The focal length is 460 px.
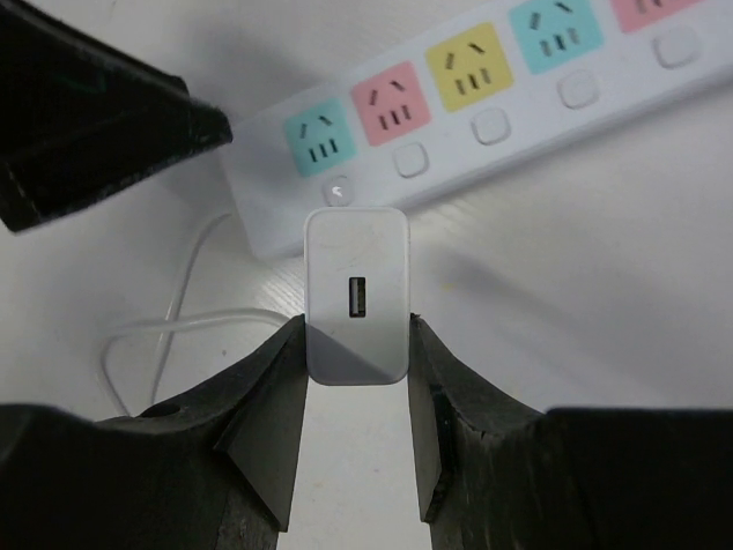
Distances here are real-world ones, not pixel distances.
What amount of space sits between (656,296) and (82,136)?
0.263m

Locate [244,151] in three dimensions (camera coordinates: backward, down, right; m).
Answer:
(-0.256, -0.069, -0.068)

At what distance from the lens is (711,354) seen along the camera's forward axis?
22.2 cm

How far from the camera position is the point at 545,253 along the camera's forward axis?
0.791 feet

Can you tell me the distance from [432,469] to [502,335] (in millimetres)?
180

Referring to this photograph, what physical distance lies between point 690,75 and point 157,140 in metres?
0.224

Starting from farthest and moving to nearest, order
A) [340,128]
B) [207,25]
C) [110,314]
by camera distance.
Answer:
1. [110,314]
2. [207,25]
3. [340,128]

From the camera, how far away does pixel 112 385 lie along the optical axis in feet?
1.087

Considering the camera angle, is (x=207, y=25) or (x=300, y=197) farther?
(x=207, y=25)

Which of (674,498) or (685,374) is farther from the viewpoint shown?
(685,374)

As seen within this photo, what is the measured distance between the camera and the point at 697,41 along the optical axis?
190 mm

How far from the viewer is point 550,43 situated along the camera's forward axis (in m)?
0.206

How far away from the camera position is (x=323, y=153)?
0.242 m

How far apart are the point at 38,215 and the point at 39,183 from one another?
0.012m

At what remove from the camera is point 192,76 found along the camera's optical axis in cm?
29.6

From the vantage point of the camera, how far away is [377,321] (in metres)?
0.136

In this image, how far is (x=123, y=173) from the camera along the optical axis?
0.172m

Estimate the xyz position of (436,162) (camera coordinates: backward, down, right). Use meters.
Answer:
(-0.225, -0.056, 0.035)

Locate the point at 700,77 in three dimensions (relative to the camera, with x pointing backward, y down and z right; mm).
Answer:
(-192, -86, 145)

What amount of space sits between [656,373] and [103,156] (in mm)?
270

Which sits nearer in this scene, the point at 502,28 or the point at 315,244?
the point at 315,244

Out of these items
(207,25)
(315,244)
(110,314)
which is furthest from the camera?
(110,314)

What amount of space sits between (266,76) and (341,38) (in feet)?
0.172
